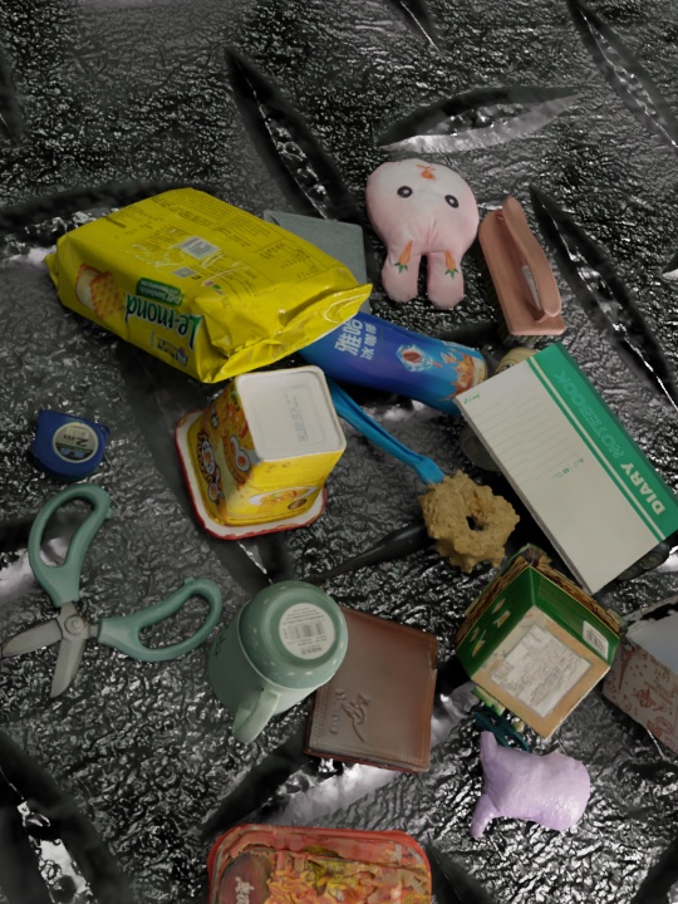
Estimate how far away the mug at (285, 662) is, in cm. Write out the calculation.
Edge pixels: (217, 697), (337, 603)
True size across the view ≈ 11.3 cm
Size in pixels = sqrt((337 - 217)^2 + (697 - 603)^2) = 152 px
Focal length ≈ 1150 px
Depth = focal length * true size / size in pixels = 1150 * 11.3 / 152 = 85.5 cm
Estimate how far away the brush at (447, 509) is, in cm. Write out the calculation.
Edge pixels: (329, 391), (516, 523)
True size across the view ≈ 20.0 cm
Size in pixels = sqrt((516 - 329)^2 + (523 - 391)^2) = 229 px
Depth = focal length * true size / size in pixels = 1150 * 20.0 / 229 = 100.4 cm
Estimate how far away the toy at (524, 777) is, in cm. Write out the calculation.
Edge pixels: (483, 786), (591, 787)
True size across the view ≈ 8.8 cm
Size in pixels = sqrt((591 - 483)^2 + (787 - 786)^2) = 108 px
Depth = focal length * true size / size in pixels = 1150 * 8.8 / 108 = 93.7 cm
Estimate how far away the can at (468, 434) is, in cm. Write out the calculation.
Edge pixels: (516, 346), (478, 468)
True size across the view ≈ 12.0 cm
Size in pixels = sqrt((516 - 478)^2 + (468 - 346)^2) = 128 px
Depth = focal length * true size / size in pixels = 1150 * 12.0 / 128 = 107.8 cm
